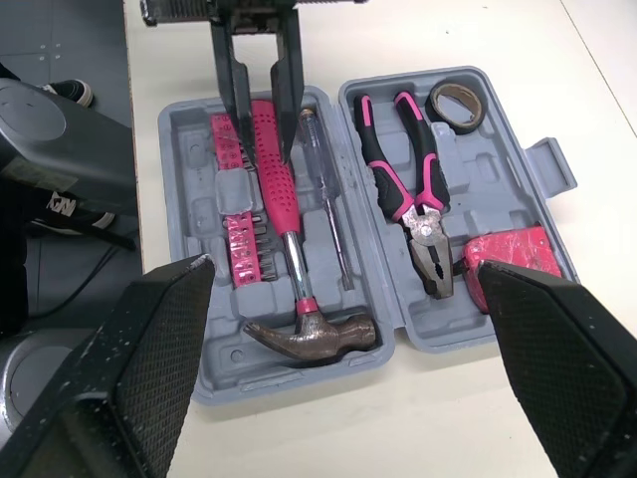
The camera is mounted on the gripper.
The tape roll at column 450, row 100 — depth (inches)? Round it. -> 12 inches.
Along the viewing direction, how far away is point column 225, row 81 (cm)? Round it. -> 19 centimetres.
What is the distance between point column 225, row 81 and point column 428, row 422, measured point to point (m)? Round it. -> 0.23 metres.
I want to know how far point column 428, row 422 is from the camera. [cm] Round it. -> 23 centimetres.
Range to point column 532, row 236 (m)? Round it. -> 0.25 metres.
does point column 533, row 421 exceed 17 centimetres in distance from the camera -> No.
